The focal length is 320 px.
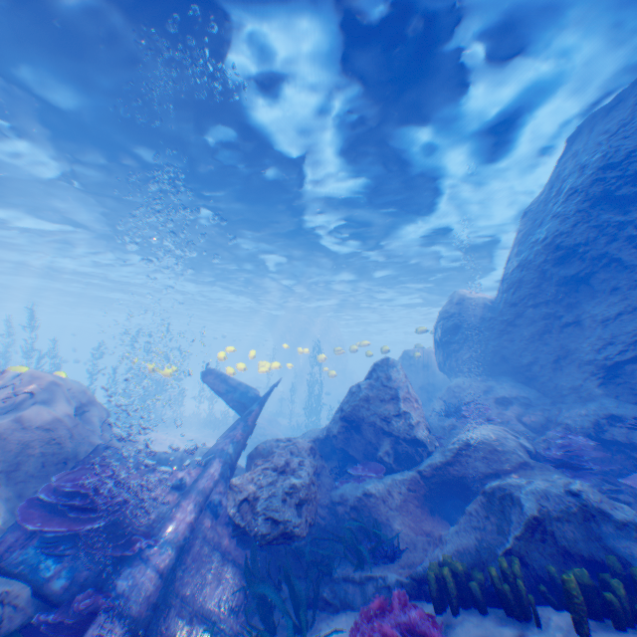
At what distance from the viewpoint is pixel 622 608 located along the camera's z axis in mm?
3912

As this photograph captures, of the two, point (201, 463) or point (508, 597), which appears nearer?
point (508, 597)

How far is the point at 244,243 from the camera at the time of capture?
2091cm

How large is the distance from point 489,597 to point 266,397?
28.3 ft

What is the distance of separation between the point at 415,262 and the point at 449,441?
1623 cm

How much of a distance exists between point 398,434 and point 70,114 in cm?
1512

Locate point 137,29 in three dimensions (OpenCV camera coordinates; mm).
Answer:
(-4551, -7284, 8023)

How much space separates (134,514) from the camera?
6.58 m

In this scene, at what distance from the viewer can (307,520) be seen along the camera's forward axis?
21.1 feet

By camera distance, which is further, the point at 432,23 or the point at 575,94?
the point at 575,94

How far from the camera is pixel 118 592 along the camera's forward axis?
543cm

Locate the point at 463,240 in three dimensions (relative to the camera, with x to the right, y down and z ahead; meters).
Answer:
(8.49, -4.58, 18.67)

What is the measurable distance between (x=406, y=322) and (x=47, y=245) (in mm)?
39972

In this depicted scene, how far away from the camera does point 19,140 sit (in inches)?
486

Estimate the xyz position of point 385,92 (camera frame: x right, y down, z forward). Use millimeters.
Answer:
(1978, -6665, 9375)

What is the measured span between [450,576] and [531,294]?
9137 mm

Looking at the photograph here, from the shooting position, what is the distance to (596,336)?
8961mm

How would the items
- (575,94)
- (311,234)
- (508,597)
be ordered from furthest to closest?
1. (311,234)
2. (575,94)
3. (508,597)

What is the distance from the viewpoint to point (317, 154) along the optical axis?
40.0 feet

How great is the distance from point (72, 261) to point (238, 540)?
28.7m

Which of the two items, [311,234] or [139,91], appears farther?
[311,234]

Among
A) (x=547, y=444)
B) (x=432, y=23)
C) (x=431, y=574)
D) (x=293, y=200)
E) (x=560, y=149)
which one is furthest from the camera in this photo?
(x=293, y=200)

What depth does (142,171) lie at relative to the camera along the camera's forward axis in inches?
546
